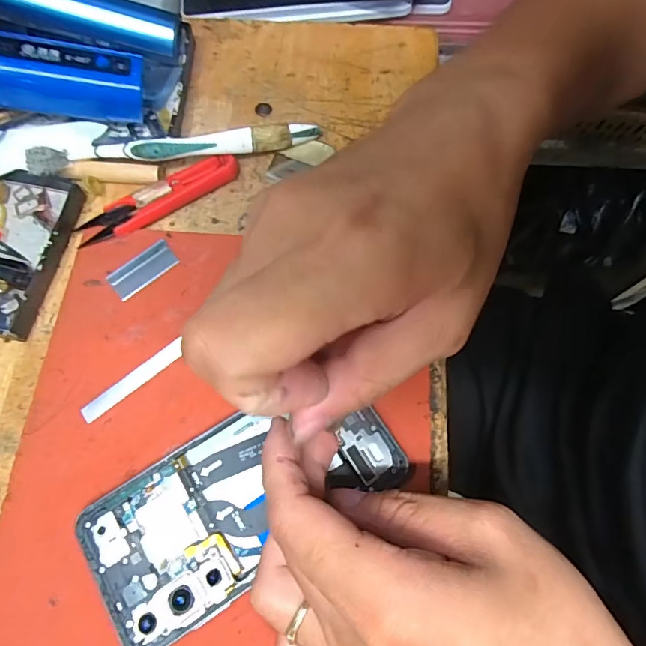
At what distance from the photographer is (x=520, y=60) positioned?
174 millimetres

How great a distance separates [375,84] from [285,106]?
6.3 centimetres

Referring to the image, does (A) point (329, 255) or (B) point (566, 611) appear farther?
(B) point (566, 611)

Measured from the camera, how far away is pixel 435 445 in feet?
0.766

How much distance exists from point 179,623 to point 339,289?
0.570 feet

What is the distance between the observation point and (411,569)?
0.464 ft

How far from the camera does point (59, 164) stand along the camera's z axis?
267 millimetres

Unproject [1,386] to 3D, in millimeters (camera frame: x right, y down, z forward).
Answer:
(-171, 34, 244)

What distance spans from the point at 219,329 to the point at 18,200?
239 mm

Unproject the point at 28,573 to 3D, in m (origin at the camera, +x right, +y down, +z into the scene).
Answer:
(-0.134, 0.114, 0.209)

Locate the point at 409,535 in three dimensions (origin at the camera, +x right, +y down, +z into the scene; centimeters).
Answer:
(3.3, 8.0, 17.3)

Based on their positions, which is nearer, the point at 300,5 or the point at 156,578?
the point at 156,578

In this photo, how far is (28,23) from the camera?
0.283m

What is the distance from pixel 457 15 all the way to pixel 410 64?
0.308 feet

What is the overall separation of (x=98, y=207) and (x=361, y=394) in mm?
219

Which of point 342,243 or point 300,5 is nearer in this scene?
point 342,243

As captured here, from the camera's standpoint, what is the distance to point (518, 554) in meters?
0.155

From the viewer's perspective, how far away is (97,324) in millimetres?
250

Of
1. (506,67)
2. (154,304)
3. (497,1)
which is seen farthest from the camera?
(497,1)

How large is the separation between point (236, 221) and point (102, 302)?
8.9 cm

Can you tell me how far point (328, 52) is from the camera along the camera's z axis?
1.057 feet

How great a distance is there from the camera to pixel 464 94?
6.55 inches

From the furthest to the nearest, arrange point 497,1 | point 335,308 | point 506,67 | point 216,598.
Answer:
point 497,1, point 216,598, point 506,67, point 335,308
